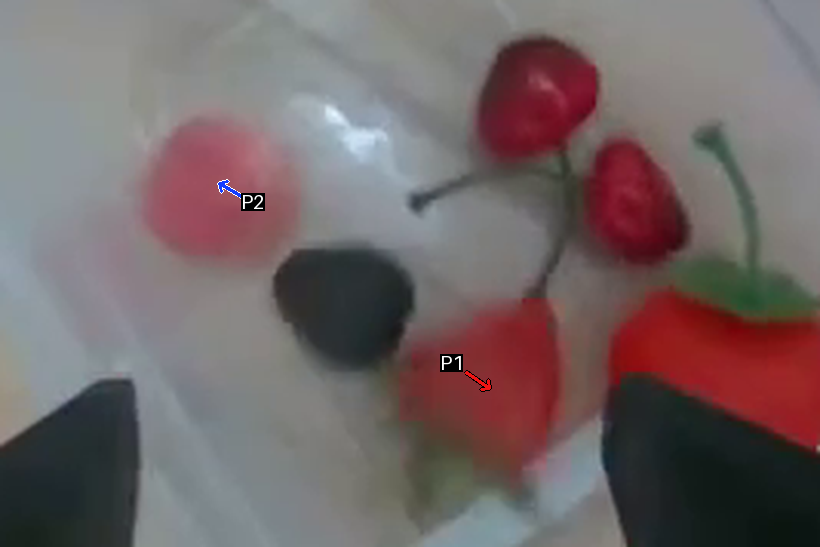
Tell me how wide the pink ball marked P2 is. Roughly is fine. 3 centimeters
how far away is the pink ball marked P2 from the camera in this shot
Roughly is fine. 21 centimeters
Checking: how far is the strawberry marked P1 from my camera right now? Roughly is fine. 20 centimeters
